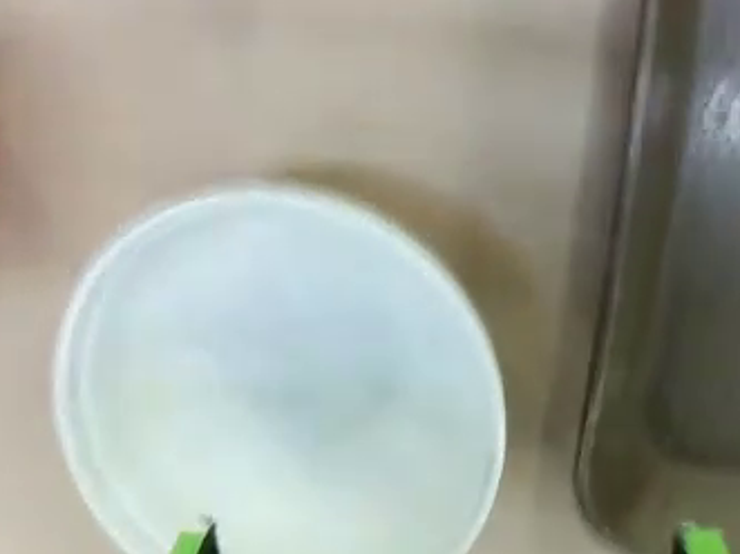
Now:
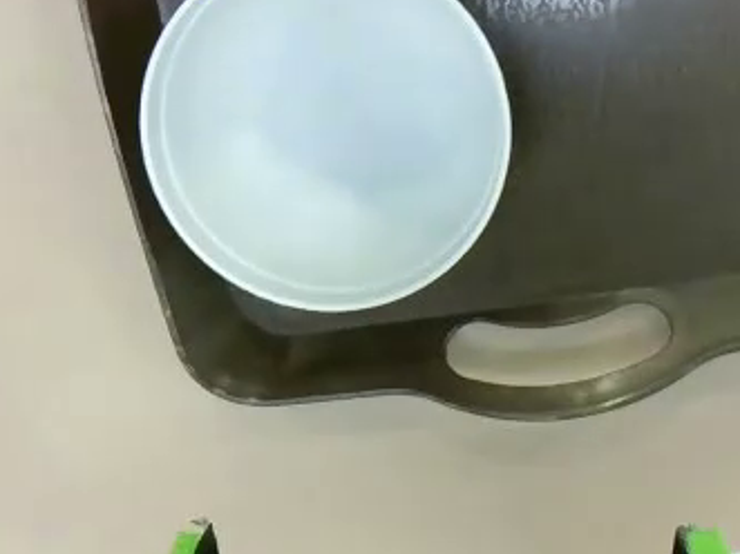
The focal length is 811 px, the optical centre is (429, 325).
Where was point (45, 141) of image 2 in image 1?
[433, 98]
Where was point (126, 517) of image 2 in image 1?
out of view
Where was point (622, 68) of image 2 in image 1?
out of view
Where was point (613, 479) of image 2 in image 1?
out of view
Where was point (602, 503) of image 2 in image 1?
out of view
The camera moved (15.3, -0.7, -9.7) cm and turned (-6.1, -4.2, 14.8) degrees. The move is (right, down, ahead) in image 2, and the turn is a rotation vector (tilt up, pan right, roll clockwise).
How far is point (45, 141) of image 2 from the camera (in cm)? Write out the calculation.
In image 1: (433, 98)
Lens distortion: too large to triangulate
Depth ≈ 29.8 cm
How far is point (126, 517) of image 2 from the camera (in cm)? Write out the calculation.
In image 1: out of view, so can't triangulate
Depth ≈ 37.6 cm
